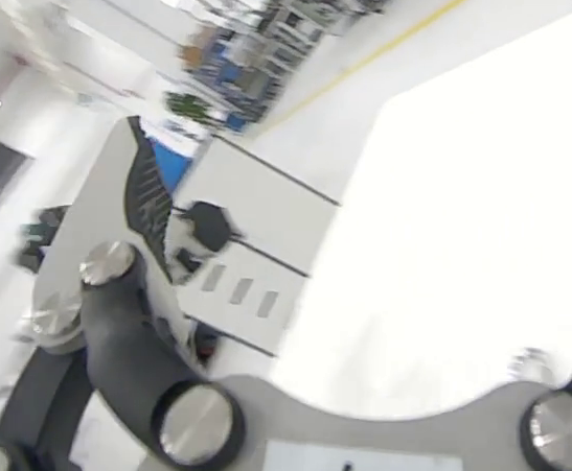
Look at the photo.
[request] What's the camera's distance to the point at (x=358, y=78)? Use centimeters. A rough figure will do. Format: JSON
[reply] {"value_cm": 387}
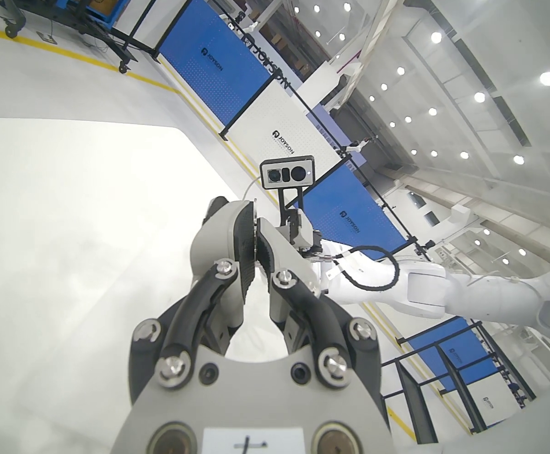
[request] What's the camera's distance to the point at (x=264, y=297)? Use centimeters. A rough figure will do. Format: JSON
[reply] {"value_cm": 49}
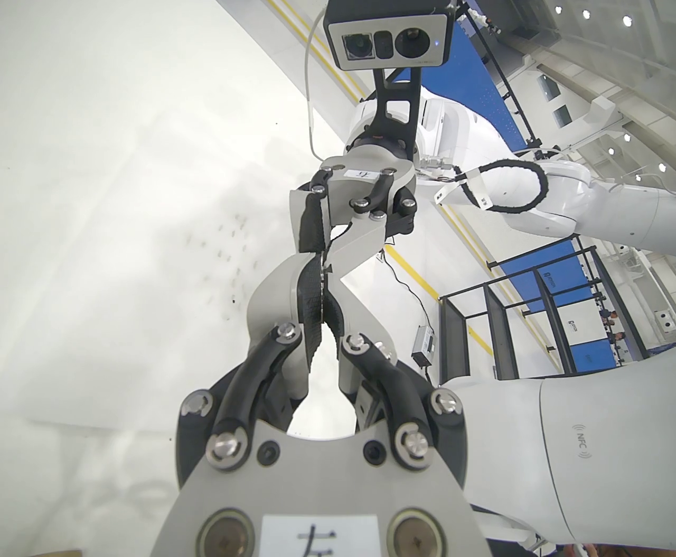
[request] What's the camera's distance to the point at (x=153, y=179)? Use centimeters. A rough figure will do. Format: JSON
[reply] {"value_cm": 23}
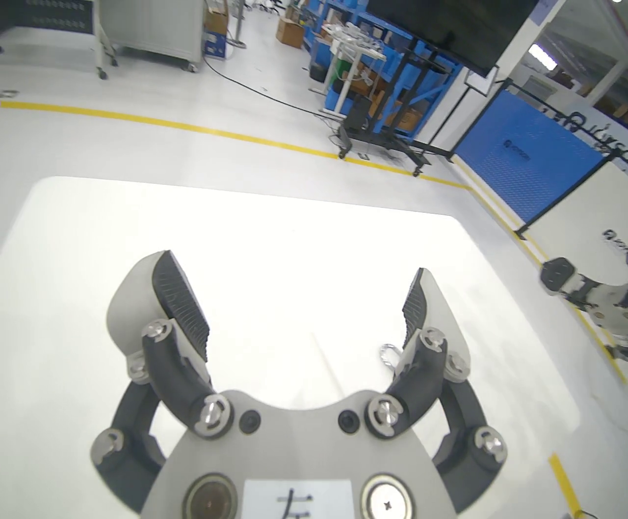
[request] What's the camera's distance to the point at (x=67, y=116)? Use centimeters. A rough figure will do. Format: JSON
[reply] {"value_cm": 135}
